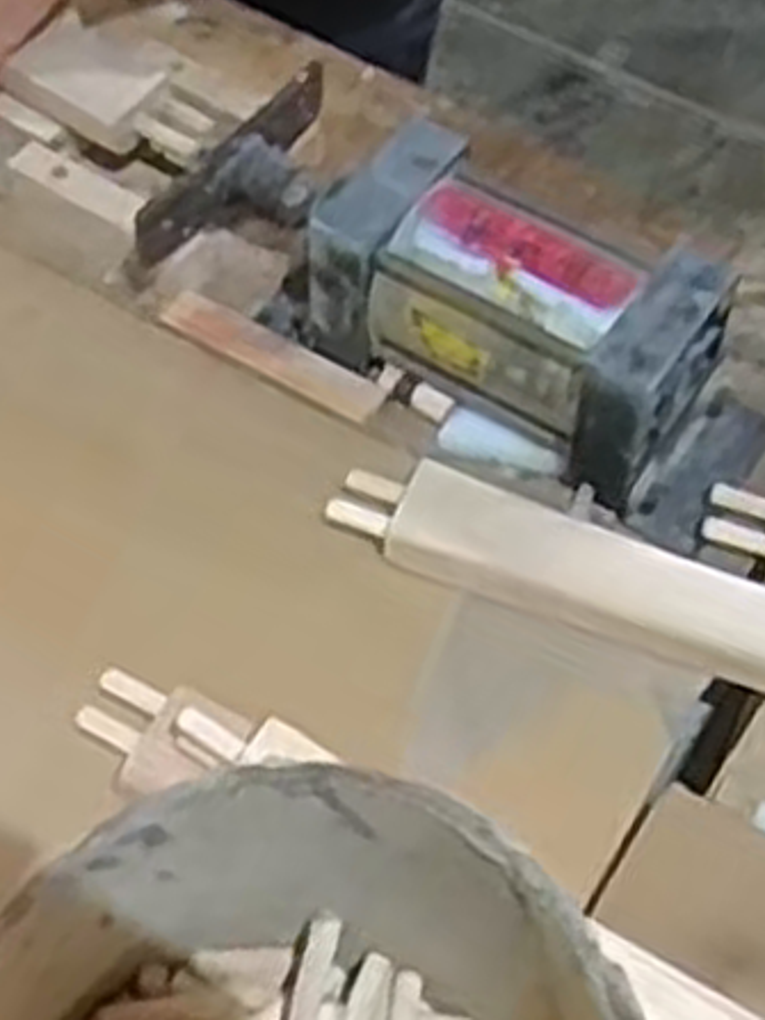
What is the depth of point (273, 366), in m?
0.832
